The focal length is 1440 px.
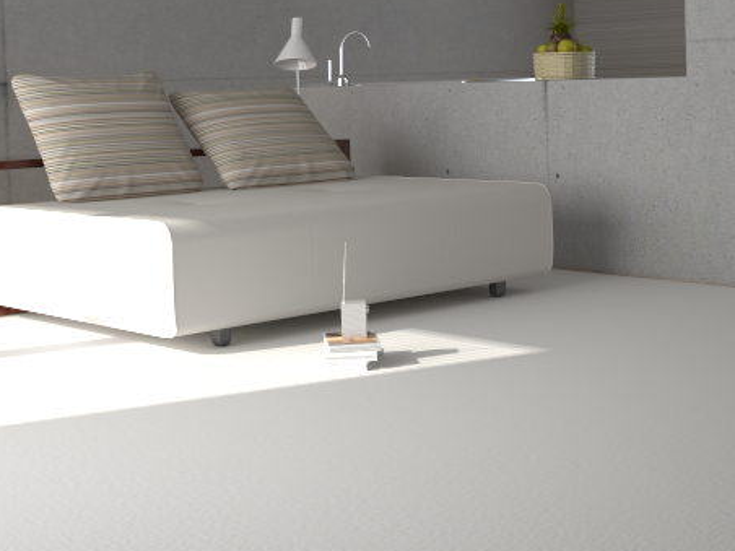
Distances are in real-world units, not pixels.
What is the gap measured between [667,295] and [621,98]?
1150mm

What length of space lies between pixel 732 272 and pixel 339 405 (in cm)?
288

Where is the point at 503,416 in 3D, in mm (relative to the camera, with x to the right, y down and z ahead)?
(415, 427, 4413)

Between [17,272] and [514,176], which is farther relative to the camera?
[514,176]

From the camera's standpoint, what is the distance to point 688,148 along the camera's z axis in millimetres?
6942

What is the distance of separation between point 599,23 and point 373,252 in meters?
7.03

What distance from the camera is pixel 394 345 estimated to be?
5669 millimetres

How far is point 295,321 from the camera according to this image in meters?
6.34

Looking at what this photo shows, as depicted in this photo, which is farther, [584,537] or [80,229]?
[80,229]

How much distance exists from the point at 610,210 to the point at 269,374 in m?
2.78

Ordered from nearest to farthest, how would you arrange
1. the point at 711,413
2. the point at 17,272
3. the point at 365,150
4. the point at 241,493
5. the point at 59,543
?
the point at 59,543 → the point at 241,493 → the point at 711,413 → the point at 17,272 → the point at 365,150

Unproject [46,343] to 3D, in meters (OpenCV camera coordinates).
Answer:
(-1.31, 0.27, 6.03)

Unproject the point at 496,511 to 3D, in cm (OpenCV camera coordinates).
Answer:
(31, 56, 348)

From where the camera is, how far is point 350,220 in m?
6.05

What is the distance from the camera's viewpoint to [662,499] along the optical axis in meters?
3.50

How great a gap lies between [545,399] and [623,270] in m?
2.85

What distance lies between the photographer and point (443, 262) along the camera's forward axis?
6409 mm

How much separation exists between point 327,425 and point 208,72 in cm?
624

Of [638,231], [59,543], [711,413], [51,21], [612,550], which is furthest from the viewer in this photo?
[51,21]

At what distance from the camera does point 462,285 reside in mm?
6521

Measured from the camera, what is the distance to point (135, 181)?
6.82m

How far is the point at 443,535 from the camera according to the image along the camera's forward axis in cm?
331

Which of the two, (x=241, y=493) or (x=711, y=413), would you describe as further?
(x=711, y=413)
